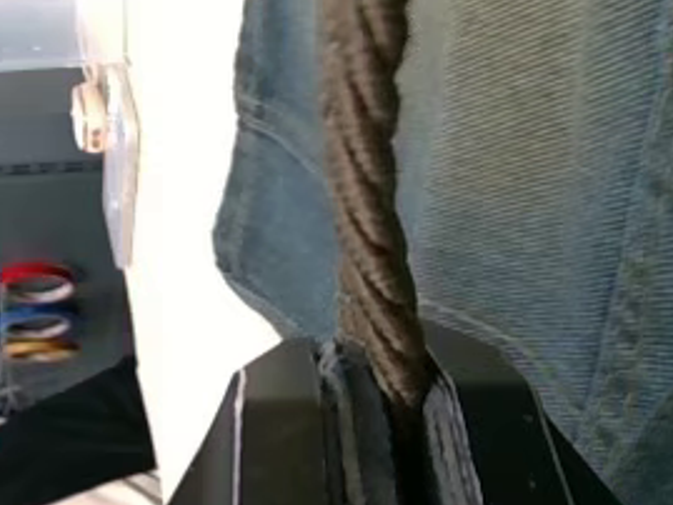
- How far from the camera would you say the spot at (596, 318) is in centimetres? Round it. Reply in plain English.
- The spot at (596, 318) sits about 15 cm away.
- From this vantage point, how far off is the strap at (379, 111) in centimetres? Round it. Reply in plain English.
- Depth: 7 cm.
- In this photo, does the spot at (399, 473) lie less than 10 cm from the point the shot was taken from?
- yes
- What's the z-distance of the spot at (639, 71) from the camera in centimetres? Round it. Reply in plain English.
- I'd say 14 cm.
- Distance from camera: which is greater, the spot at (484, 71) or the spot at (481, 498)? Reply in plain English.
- The spot at (484, 71) lies farther out.
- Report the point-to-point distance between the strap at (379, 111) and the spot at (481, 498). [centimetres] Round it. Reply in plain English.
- It comes to 3 cm.
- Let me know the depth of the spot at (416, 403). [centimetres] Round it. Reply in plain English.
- The spot at (416, 403) sits about 8 cm away.
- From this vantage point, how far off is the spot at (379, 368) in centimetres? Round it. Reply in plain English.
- Around 8 cm.
